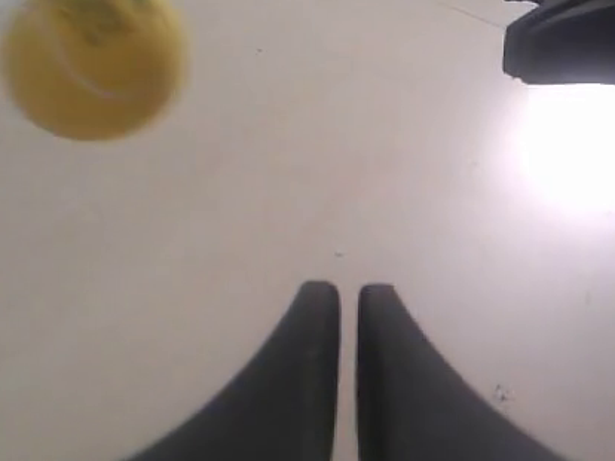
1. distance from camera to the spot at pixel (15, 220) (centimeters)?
Approx. 44 centimeters.
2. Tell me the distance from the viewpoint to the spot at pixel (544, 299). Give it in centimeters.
Approx. 45 centimeters.
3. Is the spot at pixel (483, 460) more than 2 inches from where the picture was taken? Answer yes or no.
Yes.
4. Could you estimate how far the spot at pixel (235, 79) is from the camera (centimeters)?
Approx. 61 centimeters.
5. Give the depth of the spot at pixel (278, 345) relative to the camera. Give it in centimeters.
Approx. 11 centimeters.
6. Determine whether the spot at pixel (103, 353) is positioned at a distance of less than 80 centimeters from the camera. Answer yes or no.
Yes.
